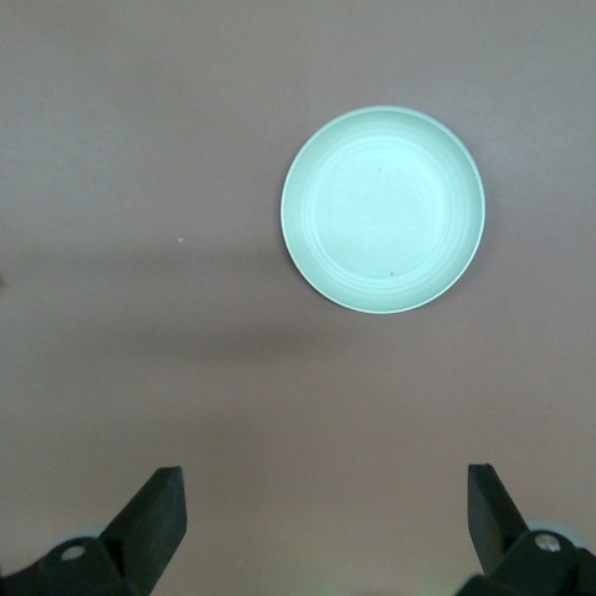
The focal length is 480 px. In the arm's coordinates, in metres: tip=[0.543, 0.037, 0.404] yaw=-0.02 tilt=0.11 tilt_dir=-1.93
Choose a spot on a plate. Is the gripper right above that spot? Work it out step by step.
Plate: pixel (384, 199)
Where the gripper would land: (357, 276)
Gap right in the image ≈ 0.031 m
Gap up in the image ≈ 0.088 m
Image right, in the arm's axes = (cos(yaw), sin(yaw)) = (cos(-0.02), sin(-0.02)) = (1.000, -0.020)
Image up, in the arm's axes = (-sin(yaw), cos(yaw)) = (0.020, 1.000)
Move = gap right · image right + gap up · image up = 0.031 · (1.000, -0.020) + 0.088 · (0.020, 1.000) = (0.033, 0.087) m
Target = tip + move = (0.543, 0.037) + (0.033, 0.087) = (0.576, 0.124) m
Distance to move = √(0.033² + 0.087²) = 0.093 m
Lined up (within 0.02 m)? 0.093 ≥ 0.02, so no
